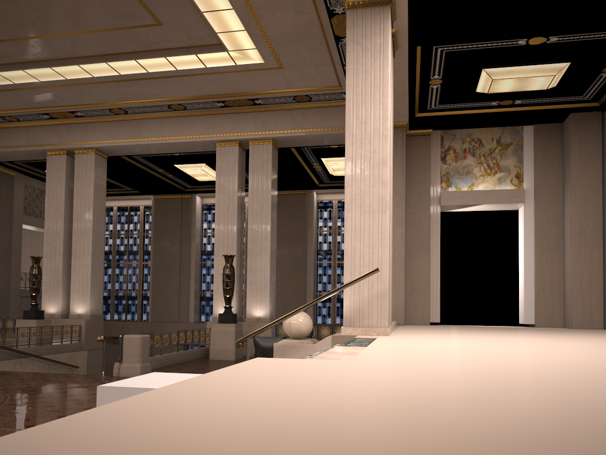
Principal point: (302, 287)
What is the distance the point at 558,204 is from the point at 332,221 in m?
10.3

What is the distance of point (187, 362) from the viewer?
12.9 meters

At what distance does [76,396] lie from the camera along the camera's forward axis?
7.87 m

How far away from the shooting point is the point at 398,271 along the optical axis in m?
13.7

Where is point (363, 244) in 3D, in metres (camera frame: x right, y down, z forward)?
(0.94, -0.68, 8.19)

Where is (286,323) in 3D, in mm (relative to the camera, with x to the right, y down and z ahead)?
(-278, 588, 8584)

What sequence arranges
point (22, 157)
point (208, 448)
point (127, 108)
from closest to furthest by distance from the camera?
point (208, 448)
point (127, 108)
point (22, 157)

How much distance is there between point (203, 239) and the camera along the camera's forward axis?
23.5 meters

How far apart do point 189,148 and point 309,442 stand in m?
16.0

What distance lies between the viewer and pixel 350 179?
8277mm

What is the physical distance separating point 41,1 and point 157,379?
998 cm

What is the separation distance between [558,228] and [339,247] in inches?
393

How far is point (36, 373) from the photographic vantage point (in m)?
10.5

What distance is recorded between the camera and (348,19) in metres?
8.39

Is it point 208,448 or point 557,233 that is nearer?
point 208,448

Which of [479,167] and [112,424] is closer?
[112,424]

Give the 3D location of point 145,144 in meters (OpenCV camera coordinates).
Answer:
(-4.82, -4.39, 16.00)

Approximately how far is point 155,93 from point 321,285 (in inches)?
417

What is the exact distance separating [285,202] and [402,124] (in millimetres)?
8930

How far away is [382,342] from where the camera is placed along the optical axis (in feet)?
21.4

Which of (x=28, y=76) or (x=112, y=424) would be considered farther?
(x=28, y=76)

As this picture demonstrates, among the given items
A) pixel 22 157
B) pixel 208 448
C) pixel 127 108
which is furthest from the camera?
pixel 22 157

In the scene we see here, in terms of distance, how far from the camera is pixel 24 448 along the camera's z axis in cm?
146
